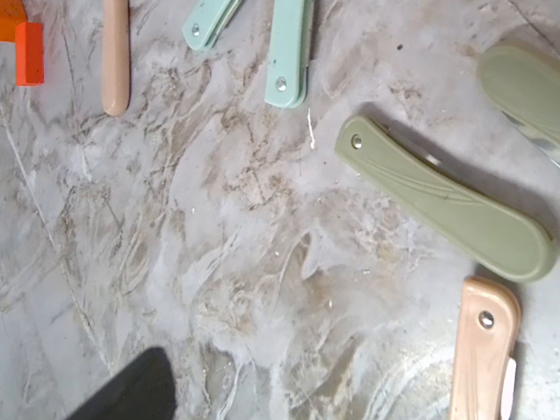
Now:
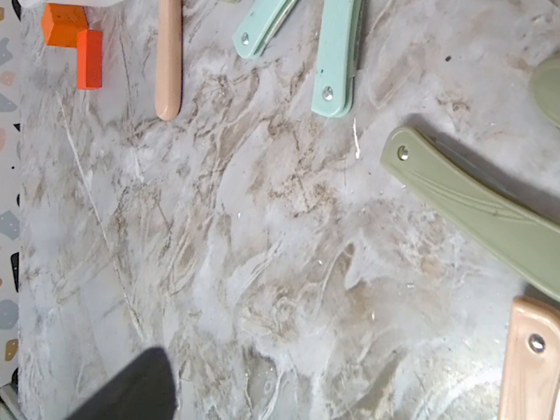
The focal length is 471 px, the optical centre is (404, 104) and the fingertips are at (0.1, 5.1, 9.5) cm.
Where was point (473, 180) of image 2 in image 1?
[425, 166]
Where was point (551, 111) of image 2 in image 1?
[499, 97]
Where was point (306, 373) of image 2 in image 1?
[264, 365]
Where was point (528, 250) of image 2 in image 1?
[478, 231]
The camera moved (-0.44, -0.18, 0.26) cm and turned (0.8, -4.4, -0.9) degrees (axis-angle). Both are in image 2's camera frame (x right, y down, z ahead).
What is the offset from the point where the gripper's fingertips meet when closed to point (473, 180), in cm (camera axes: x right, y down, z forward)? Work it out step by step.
Match in image 1: (425, 166)
Lens distortion: small, but non-square pixels can throw off triangulation
Depth ≈ 17.6 cm
Right of the camera = (x − centre x) × depth / focal length = (473 − 404) × 17.6 / 471 = 2.6 cm
Down from the camera = (y − centre y) × depth / focal length = (180 − 104) × 17.6 / 471 = 2.8 cm
From the fingertips = (right, down, depth) − fingertips = (2.6, 2.8, 17.6) − (0.1, 5.1, 9.5) = (2.5, -2.3, 8.1) cm
Between the fingers? no
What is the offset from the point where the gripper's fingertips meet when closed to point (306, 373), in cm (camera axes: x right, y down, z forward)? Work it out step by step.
Match in image 1: (264, 365)
Lens distortion: small
Without the rotation = (264, 365) rotated by (-0.8, 4.4, 0.9) degrees = (298, 366)
Shift in x = 298 − 306 = -8 px, too small to triangulate
Depth ≈ 24.6 cm
Right of the camera ≈ -5.1 cm
Down from the camera ≈ 13.1 cm
From the fingertips = (right, down, depth) − fingertips = (-5.1, 13.1, 24.6) − (0.1, 5.1, 9.5) = (-5.2, 8.0, 15.1) cm
Between the fingers? no
